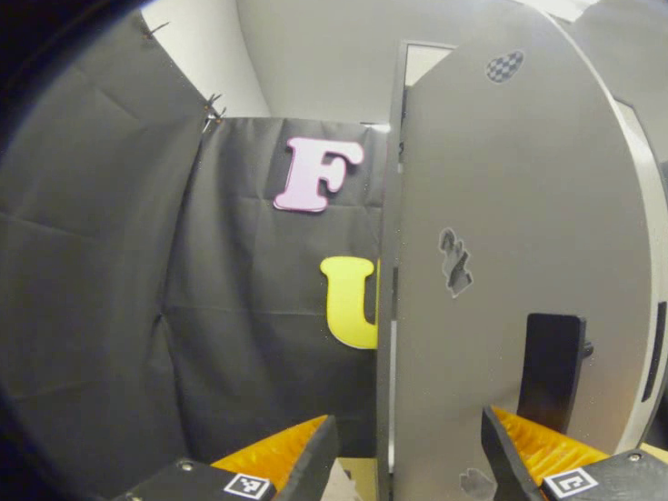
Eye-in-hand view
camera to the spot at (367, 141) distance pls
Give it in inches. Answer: 42.4 inches
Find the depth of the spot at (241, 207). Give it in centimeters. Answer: 93.4 centimeters
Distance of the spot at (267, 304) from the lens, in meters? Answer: 0.845 meters
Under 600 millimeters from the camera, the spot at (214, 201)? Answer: No
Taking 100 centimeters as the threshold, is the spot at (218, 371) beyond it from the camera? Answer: No
